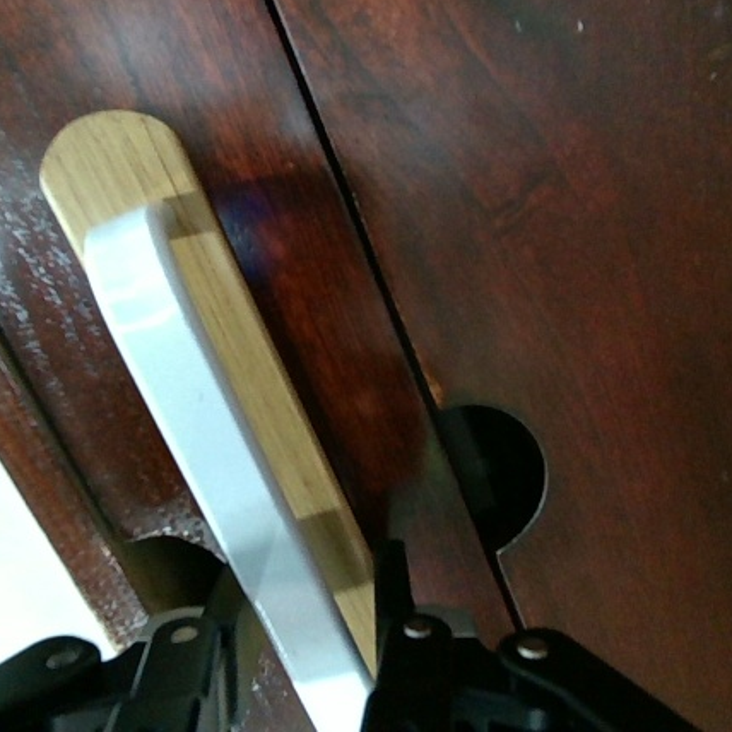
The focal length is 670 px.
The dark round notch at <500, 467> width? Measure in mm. Maybe 22 mm.
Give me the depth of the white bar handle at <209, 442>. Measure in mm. The depth is 117 mm.
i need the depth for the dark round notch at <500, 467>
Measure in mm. 162 mm or so.
